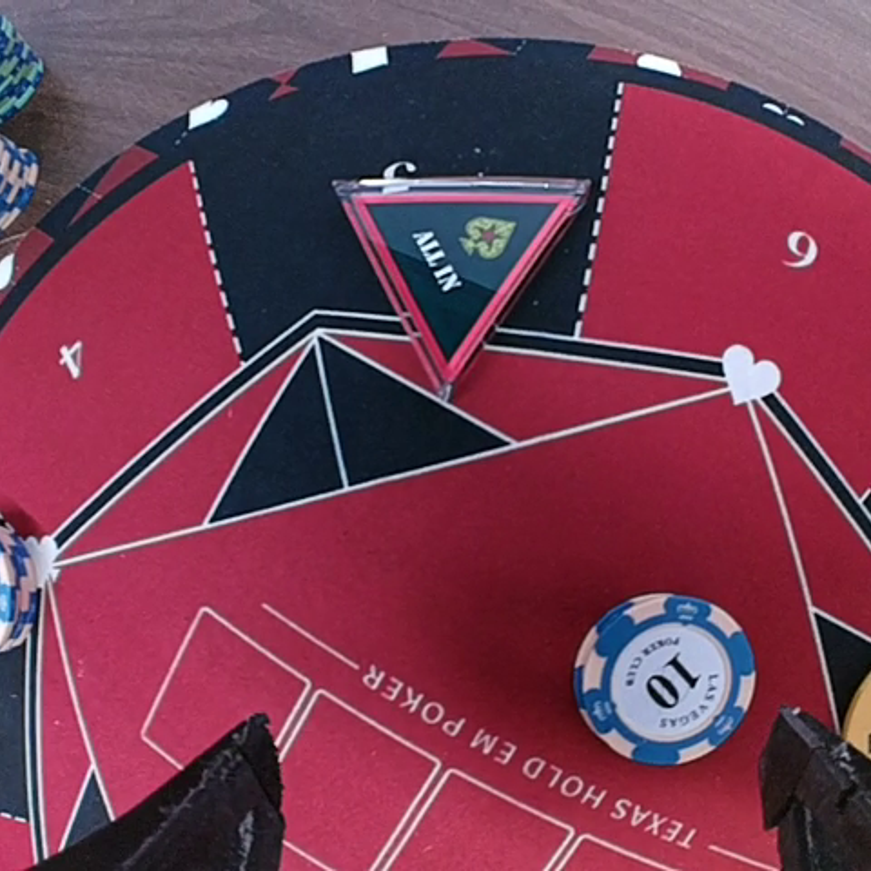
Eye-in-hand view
> How far left or right should I steer the arm to line up with the chip near 663,679?
Right: 3.1 centimeters
> How far forward of the tool tip is the chip near 663,679, along the tool axis?
3.2 centimeters
